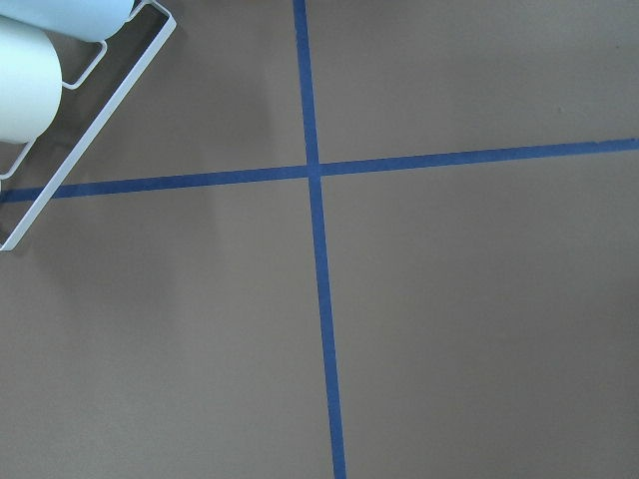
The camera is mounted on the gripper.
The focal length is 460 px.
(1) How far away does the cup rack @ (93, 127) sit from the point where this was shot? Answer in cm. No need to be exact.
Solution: roughly 36 centimeters
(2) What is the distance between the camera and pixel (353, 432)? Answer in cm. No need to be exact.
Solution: roughly 38 centimeters
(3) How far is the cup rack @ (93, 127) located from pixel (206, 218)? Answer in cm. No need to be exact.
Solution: roughly 11 centimeters
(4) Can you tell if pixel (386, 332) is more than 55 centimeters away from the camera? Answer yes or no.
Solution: no
